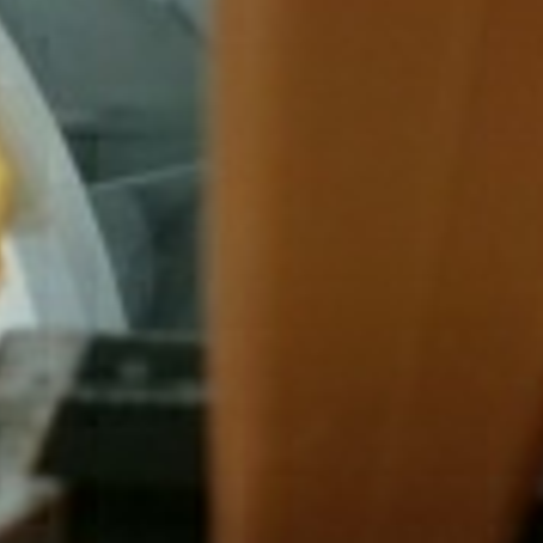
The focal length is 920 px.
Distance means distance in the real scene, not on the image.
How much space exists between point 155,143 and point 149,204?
3.0 cm

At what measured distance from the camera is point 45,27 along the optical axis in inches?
9.91

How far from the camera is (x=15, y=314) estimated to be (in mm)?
197

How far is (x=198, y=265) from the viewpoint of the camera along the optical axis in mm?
275

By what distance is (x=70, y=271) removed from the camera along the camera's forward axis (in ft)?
0.597

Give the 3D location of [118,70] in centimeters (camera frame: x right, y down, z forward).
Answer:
(-4.1, -5.4, 25.0)

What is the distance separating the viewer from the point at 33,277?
17.9 centimetres

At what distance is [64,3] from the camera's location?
10.27 inches

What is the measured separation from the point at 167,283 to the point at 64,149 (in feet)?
0.310

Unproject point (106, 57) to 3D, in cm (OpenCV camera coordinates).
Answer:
(-4.4, -5.7, 25.1)

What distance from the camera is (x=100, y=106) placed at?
0.785 ft

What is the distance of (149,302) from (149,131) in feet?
0.185

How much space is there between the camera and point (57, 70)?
24.2 cm

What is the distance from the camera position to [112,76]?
0.247 meters

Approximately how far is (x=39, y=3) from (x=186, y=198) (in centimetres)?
6.6

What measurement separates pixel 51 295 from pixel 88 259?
0.035 feet

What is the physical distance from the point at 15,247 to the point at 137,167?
6.5 cm

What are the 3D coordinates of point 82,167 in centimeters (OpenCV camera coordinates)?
(-4.6, -2.5, 22.8)
